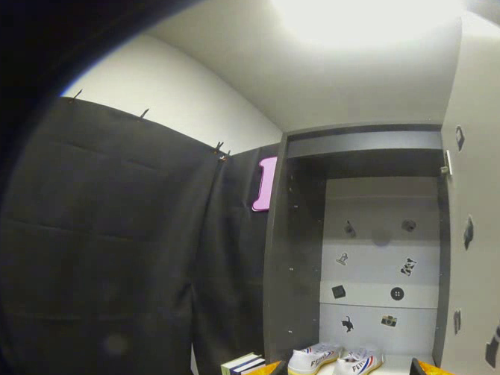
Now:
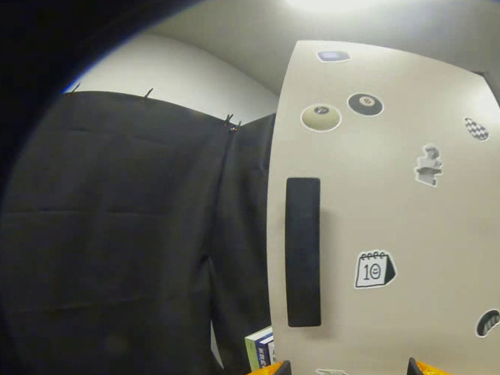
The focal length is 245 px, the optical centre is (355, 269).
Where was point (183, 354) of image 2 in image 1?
[164, 368]
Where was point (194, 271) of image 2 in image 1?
[178, 297]
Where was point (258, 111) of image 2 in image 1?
[249, 141]
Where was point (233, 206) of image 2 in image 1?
[215, 242]
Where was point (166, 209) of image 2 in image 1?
[156, 239]
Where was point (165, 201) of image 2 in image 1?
[156, 231]
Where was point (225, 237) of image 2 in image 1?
[206, 269]
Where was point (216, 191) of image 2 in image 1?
[201, 226]
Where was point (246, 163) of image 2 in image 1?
[229, 203]
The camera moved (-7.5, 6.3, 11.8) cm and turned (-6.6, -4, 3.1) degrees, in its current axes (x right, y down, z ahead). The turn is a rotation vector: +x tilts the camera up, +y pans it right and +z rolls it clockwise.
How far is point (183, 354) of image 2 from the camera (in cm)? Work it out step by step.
In image 1: (164, 368)
Lens distortion: too large to triangulate
Depth by eye ≈ 72.0 cm
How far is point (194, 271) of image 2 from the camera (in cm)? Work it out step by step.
In image 1: (178, 297)
Lens distortion: too large to triangulate
Depth by eye ≈ 79.1 cm
